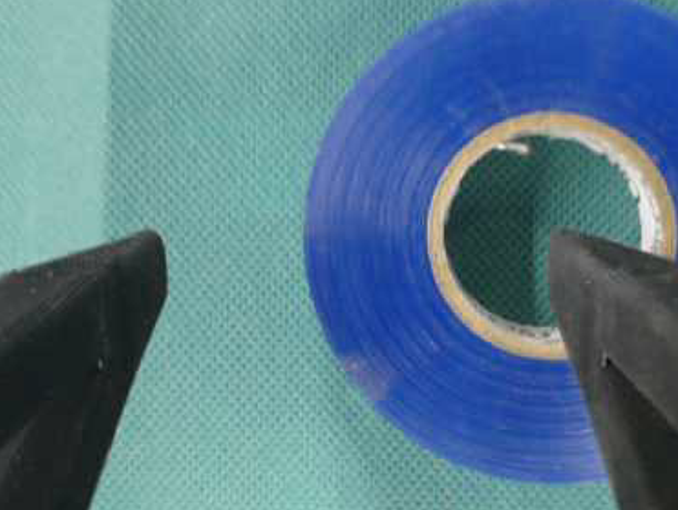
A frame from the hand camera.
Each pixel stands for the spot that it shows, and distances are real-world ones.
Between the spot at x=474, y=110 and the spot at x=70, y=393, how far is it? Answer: 7.7 centimetres.
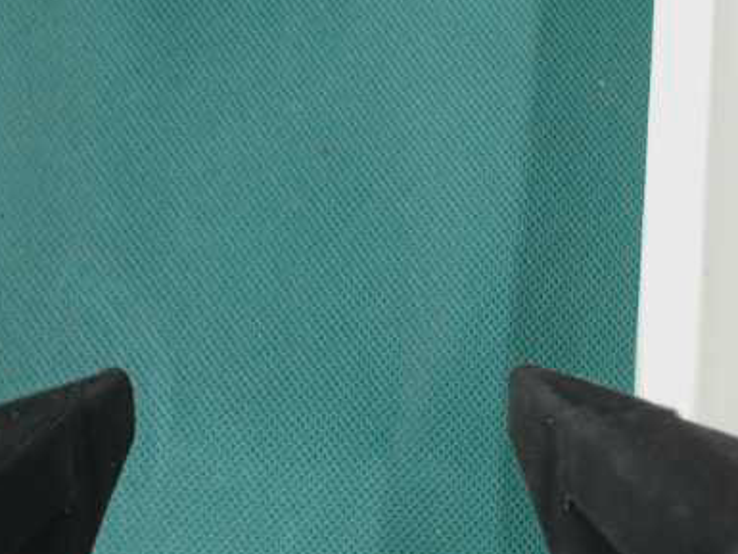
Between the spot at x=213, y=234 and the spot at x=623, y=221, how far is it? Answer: 8.4 centimetres.
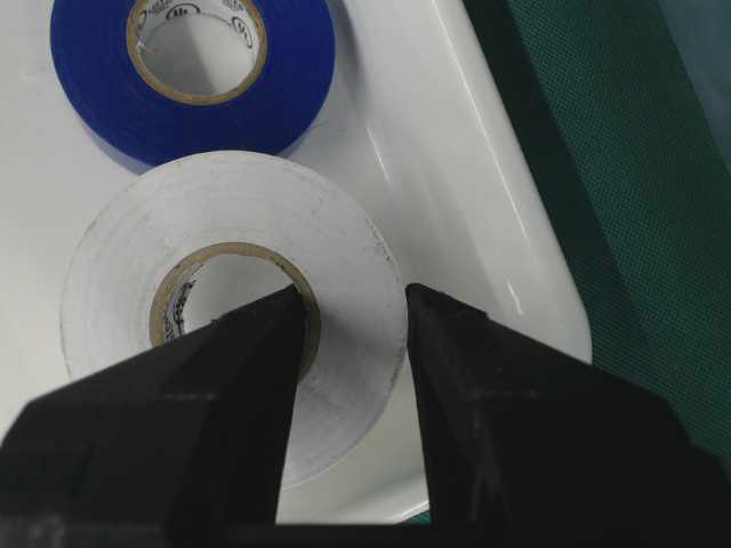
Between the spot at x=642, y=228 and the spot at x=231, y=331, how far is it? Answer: 16.5 centimetres.
